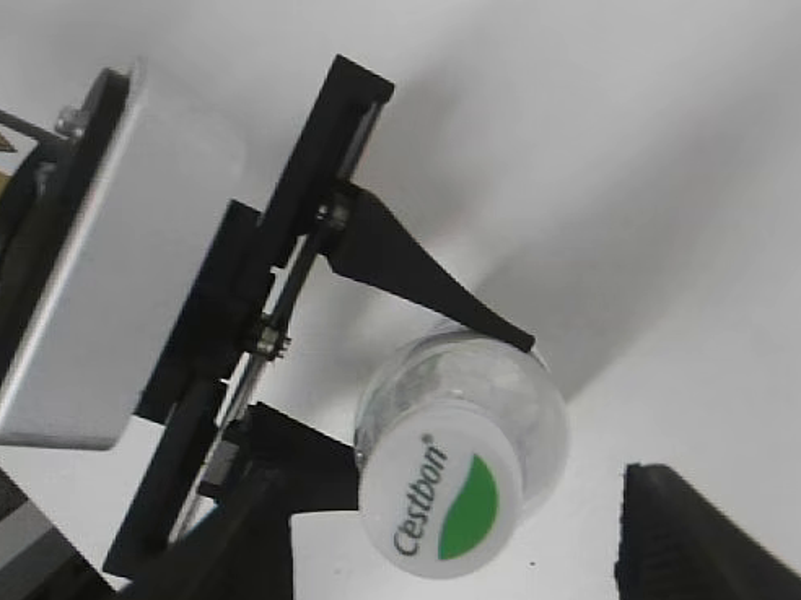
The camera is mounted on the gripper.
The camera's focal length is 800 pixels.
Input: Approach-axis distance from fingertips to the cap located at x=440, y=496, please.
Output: 2.6cm
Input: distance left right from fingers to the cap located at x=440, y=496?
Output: left by 0.3cm
